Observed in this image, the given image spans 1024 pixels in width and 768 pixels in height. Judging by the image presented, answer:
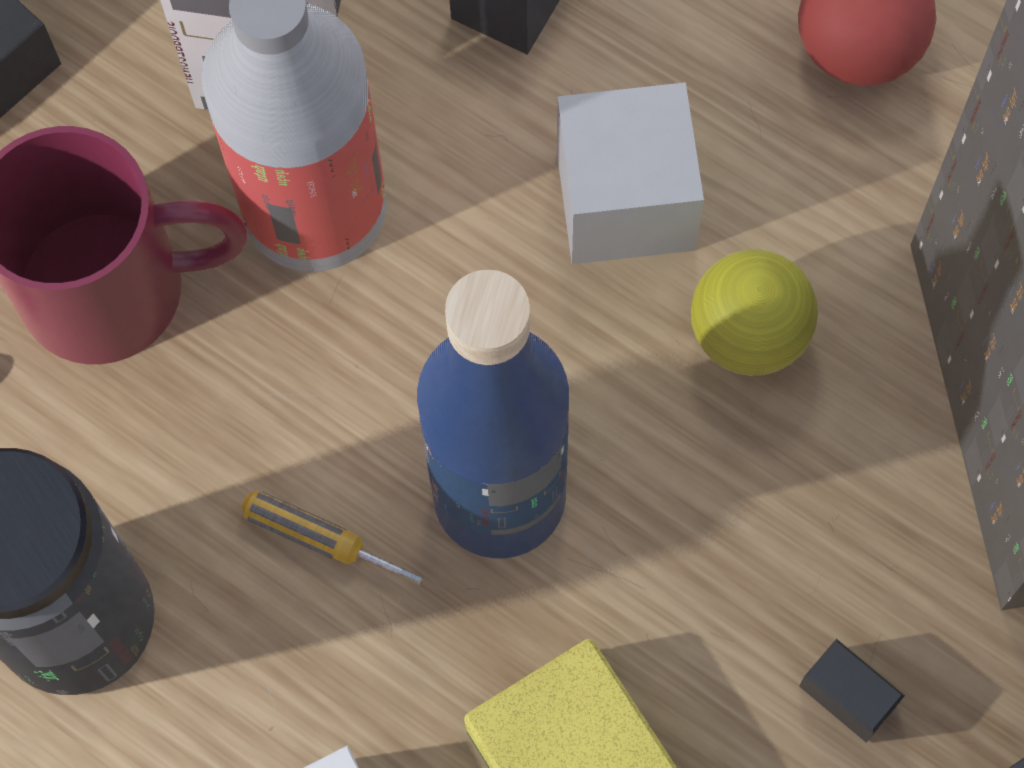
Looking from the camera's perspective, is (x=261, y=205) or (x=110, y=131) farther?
(x=110, y=131)

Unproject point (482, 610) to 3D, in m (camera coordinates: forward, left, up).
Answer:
(1.004, 0.013, -0.100)

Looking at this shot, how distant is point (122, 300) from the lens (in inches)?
38.97

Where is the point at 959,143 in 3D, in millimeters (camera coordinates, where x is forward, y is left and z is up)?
(939, -185, 100)

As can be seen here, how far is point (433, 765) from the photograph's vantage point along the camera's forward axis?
0.98 metres

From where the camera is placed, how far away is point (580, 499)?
102.0cm

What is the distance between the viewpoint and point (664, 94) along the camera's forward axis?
1.02m

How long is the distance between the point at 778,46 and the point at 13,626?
46.7 centimetres

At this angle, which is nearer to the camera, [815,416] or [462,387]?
[462,387]

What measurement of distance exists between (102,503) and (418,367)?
156 millimetres

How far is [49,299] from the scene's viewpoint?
0.97m

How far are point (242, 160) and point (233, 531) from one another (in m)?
0.17

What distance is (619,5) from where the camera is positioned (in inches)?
43.41

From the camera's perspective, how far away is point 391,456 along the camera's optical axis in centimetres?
102.8

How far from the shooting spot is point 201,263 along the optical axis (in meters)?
1.03

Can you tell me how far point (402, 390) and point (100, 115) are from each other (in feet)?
0.67

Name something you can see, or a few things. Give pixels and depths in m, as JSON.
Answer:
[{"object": "ball", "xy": [754, 312], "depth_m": 0.990}, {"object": "cube", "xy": [629, 173], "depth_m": 1.009}]

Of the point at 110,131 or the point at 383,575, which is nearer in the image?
the point at 383,575
